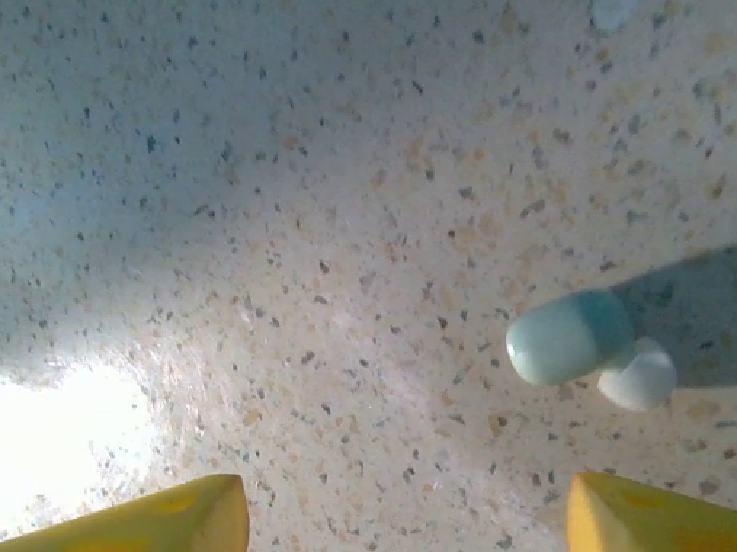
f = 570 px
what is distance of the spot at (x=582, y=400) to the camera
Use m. 0.104
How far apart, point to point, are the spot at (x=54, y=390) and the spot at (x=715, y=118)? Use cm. 19.5
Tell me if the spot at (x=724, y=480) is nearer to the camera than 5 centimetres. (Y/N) N
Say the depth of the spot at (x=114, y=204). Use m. 0.165
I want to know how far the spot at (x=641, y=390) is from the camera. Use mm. 98
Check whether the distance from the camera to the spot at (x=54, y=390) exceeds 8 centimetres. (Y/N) Y
